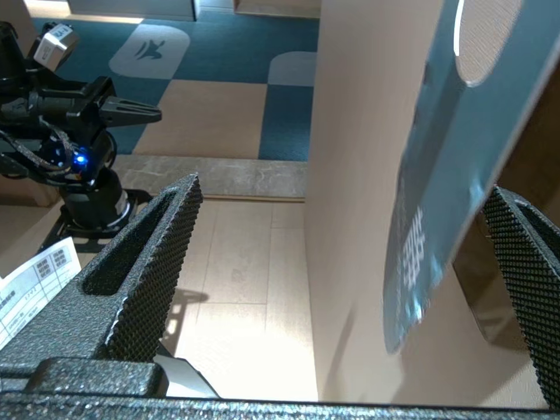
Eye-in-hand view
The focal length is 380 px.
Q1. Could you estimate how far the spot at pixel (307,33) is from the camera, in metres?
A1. 2.444 metres, roughly.

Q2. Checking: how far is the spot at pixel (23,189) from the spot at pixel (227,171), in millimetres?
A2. It comes to 700 millimetres.

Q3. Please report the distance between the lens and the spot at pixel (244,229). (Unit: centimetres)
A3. Approximately 131.5 centimetres.

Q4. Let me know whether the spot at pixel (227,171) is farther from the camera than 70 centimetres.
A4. Yes.

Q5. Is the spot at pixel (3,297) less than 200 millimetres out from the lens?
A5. No.

